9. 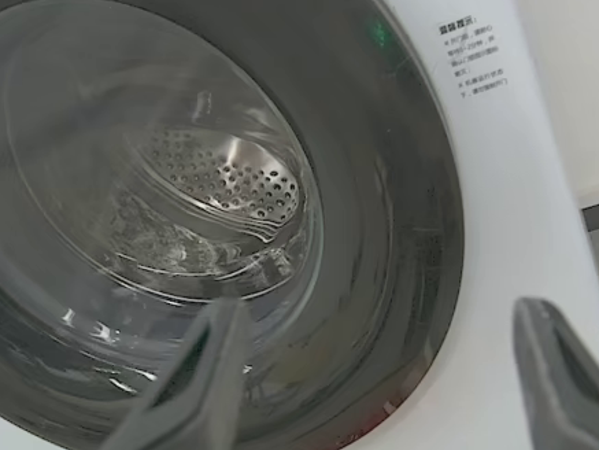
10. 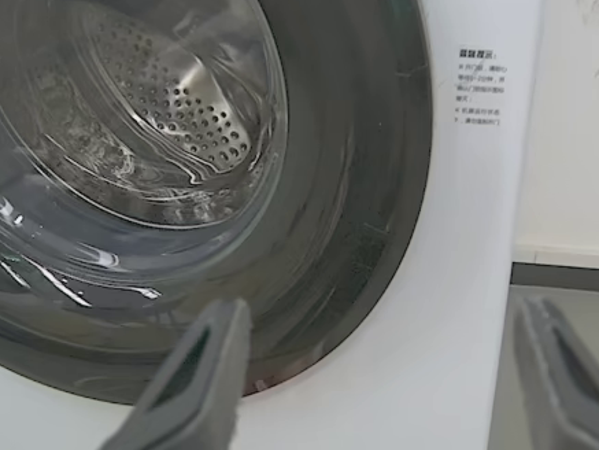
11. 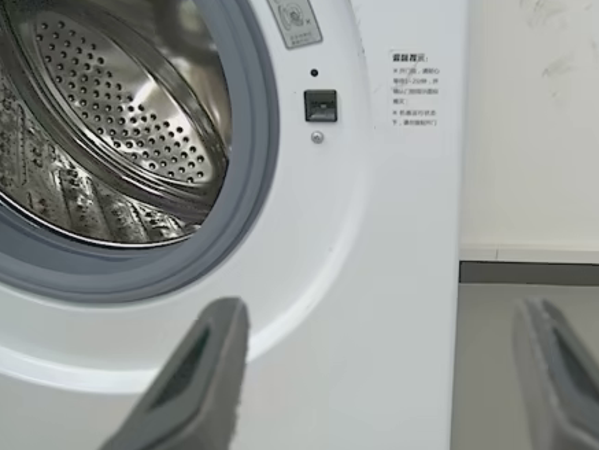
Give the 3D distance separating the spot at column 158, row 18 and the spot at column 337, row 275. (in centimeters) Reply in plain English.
My estimate is 49.5 cm.
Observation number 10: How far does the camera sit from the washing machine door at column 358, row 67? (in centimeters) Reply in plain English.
Close to 39.9 cm.
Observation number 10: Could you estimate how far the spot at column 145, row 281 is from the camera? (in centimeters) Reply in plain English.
I'd estimate 56.9 cm.
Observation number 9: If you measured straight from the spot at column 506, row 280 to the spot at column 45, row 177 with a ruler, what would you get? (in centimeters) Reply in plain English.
About 37.6 cm apart.
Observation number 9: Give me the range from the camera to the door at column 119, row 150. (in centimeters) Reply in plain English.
Around 55.5 cm.
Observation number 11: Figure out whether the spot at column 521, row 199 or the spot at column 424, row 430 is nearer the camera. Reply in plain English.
It looks like the spot at column 424, row 430 is nearer.
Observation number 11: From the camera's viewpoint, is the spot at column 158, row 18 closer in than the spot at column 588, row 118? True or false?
true
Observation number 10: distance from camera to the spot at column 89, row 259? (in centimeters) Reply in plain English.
Estimated at 58.6 cm.
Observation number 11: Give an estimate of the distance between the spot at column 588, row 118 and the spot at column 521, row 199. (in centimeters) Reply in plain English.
Approximately 16.0 cm.
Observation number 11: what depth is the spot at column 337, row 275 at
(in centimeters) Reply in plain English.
It's roughly 50.6 cm from the lens.
